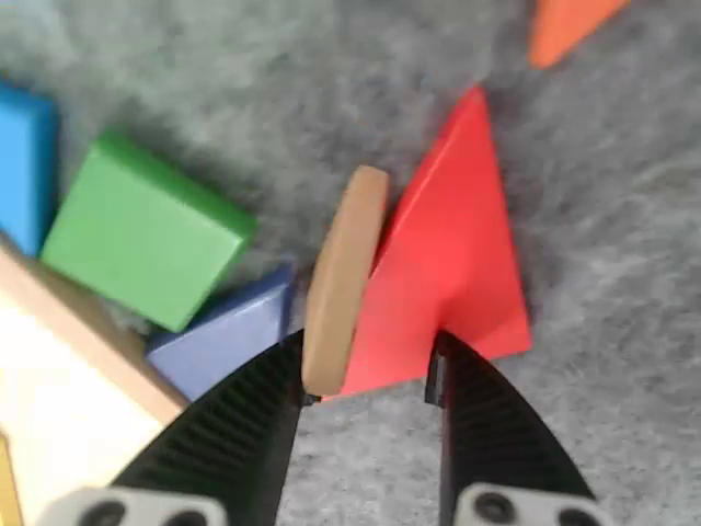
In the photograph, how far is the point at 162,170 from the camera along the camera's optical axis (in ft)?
0.33

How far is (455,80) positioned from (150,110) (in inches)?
2.29

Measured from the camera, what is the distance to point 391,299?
121 mm

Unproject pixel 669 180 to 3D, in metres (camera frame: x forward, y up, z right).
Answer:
(0.103, 0.016, 0.067)

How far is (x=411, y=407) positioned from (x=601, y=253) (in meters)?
0.07

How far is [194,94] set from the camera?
0.10m

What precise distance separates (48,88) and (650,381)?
0.16 meters

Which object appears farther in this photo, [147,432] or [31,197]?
[147,432]

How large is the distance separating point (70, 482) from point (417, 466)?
0.12 meters

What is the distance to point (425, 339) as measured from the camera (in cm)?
12.8

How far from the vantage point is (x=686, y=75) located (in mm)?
91

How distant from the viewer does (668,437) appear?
15.2cm

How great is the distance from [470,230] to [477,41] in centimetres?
3.8

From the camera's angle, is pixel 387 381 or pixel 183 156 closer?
pixel 183 156

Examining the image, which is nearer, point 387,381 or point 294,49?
point 294,49

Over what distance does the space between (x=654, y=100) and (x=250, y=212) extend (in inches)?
3.26

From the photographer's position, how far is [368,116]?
0.10 metres

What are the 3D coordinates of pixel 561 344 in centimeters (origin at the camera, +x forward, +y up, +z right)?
(13.0, -2.3, 5.6)

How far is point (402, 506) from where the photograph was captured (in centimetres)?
17.8

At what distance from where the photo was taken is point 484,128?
9.4cm

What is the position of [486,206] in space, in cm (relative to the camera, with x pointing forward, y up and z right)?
(10.5, 1.1, 2.9)
